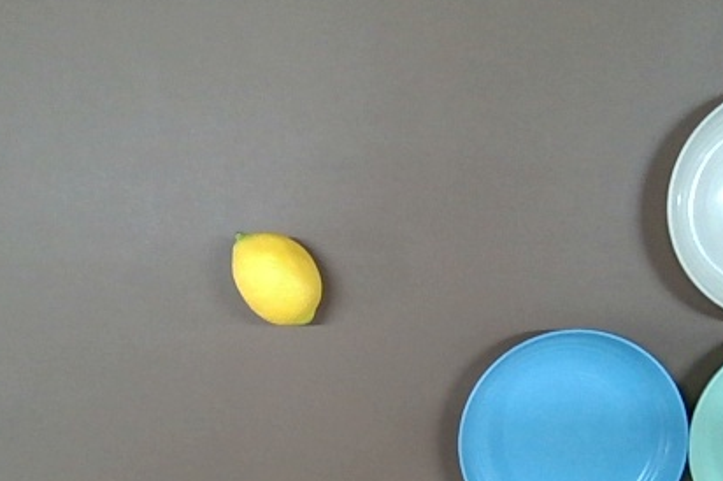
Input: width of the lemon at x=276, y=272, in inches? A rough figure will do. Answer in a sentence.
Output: Edge to edge, the lemon at x=276, y=272 spans 3 inches.
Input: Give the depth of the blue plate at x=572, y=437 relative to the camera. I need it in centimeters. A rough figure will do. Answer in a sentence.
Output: The distance from the camera to the blue plate at x=572, y=437 is 60 centimeters.
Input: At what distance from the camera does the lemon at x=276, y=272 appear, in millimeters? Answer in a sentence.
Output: In camera coordinates, the lemon at x=276, y=272 has a depth of 516 millimeters.
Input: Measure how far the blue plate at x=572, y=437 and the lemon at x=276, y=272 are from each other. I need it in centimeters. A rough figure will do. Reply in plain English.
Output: Straight-line distance, the blue plate at x=572, y=437 to the lemon at x=276, y=272: 30 centimeters.
